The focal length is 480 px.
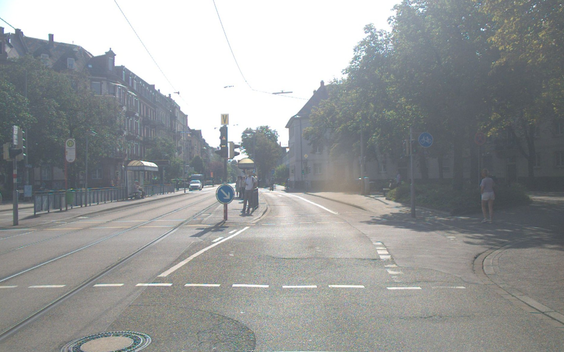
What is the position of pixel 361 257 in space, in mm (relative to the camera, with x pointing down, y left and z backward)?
(1533, -1577, -9561)

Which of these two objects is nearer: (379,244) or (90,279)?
(90,279)

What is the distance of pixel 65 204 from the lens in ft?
79.7

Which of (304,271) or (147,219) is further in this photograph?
(147,219)

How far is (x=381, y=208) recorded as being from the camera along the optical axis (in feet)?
81.2

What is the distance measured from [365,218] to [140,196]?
23.7 metres

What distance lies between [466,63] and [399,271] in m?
16.4

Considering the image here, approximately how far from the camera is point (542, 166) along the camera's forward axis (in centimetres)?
5039

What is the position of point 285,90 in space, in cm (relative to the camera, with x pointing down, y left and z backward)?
(-670, -30, -3968)

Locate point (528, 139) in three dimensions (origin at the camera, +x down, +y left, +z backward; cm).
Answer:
(-340, -2425, -4748)

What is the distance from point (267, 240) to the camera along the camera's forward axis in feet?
39.4

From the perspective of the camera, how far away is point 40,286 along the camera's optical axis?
7116 millimetres

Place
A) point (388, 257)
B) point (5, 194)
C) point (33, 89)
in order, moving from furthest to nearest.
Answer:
point (33, 89), point (5, 194), point (388, 257)

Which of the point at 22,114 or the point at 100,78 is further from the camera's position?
the point at 100,78

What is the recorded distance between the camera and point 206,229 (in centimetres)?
1508

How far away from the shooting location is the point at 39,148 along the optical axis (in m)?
44.0

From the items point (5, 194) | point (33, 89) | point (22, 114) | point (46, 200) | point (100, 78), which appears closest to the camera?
point (5, 194)

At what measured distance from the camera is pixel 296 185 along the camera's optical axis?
73.4 metres

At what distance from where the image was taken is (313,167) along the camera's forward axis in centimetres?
7275

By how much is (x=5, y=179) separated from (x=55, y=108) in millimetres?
31229

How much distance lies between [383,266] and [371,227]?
662 cm

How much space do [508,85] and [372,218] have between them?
8.98 metres

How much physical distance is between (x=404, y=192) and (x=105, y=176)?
51582 millimetres
